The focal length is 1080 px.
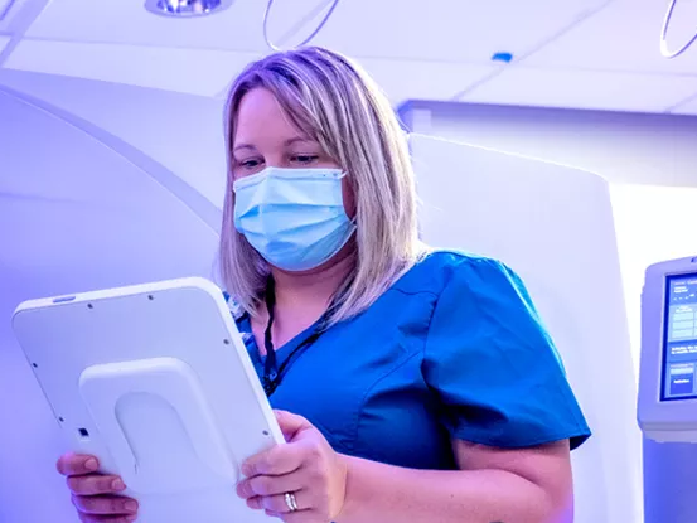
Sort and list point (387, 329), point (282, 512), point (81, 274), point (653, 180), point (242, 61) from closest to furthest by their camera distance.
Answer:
point (282, 512)
point (387, 329)
point (81, 274)
point (242, 61)
point (653, 180)

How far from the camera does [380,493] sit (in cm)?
114

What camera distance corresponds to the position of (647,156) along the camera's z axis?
176 inches

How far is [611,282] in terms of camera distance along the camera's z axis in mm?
2429

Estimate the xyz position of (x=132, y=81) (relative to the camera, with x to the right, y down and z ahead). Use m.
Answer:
(-0.75, -0.63, 3.75)

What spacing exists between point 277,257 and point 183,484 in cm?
42

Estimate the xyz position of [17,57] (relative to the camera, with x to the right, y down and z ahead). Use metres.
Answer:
(-1.06, -0.65, 3.42)

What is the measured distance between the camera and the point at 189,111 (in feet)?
6.41

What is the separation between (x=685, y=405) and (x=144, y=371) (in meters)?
0.88

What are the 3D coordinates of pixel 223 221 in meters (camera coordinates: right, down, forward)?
(-0.18, -0.06, 1.60)

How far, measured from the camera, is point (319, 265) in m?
1.48

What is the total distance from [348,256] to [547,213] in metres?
0.97

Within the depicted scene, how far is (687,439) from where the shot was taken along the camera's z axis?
63.3 inches

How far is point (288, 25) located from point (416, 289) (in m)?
2.09

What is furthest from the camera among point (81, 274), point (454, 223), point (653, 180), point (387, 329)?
point (653, 180)

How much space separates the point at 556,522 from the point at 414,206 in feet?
1.50

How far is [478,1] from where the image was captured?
10.4ft

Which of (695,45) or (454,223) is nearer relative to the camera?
(454,223)

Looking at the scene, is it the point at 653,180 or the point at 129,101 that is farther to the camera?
the point at 653,180

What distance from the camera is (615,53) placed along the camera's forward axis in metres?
3.72

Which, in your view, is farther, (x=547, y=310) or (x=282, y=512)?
(x=547, y=310)

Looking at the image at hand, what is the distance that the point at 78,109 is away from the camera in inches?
72.3

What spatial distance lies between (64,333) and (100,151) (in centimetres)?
77
